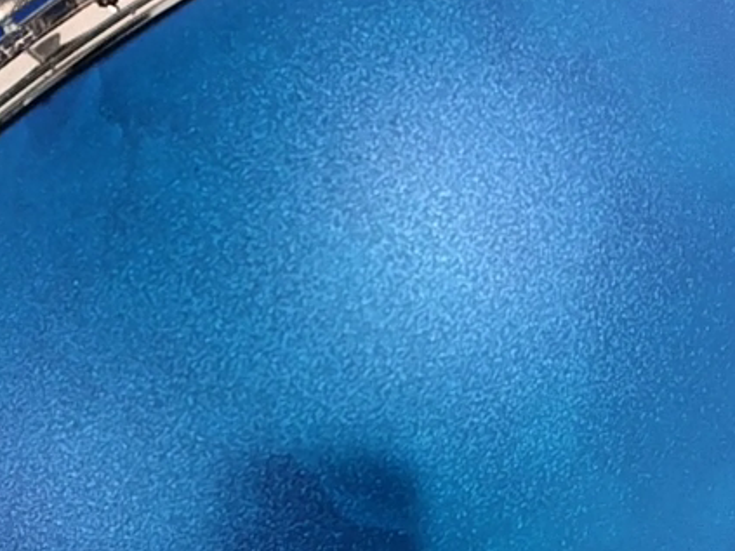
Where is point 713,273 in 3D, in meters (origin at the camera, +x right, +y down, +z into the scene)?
(0.070, -0.002, 0.107)

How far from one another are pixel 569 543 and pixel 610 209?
6.3 cm

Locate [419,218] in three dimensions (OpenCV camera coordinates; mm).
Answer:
(10, -11, 109)

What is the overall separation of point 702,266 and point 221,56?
0.107 m

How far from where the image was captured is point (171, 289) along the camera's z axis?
105mm

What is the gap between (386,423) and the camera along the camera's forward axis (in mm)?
101

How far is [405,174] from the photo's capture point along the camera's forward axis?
11.1 centimetres

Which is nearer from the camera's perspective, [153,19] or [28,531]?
[28,531]

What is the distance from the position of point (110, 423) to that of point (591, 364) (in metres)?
0.089

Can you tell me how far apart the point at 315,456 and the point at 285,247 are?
0.123ft

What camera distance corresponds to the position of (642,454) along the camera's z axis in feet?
0.326

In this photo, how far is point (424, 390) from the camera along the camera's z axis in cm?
10.2

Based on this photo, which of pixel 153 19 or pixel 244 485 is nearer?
pixel 244 485

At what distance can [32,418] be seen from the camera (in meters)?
0.100

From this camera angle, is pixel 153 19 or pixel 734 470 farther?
pixel 153 19

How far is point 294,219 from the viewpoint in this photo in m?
0.108

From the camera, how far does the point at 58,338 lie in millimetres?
103

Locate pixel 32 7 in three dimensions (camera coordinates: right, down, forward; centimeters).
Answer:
(-6.8, -5.7, 10.1)

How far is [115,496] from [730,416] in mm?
120

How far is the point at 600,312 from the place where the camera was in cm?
10.5

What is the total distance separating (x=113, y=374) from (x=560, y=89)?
0.105 metres
